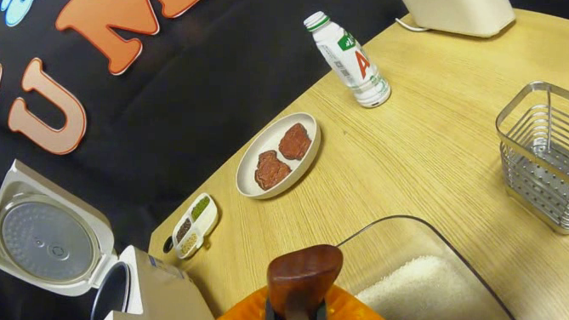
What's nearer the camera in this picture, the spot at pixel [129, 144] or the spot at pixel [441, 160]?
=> The spot at pixel [441, 160].
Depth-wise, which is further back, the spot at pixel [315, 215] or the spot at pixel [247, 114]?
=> The spot at pixel [247, 114].
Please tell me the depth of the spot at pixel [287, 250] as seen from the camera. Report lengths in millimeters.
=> 361 millimetres.
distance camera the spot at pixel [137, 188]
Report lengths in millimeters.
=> 791 millimetres.
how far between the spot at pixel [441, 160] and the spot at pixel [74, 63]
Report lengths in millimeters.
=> 840 millimetres.
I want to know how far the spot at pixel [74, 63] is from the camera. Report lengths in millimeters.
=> 526 millimetres.
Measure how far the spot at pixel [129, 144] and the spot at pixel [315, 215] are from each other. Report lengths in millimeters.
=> 614 millimetres.
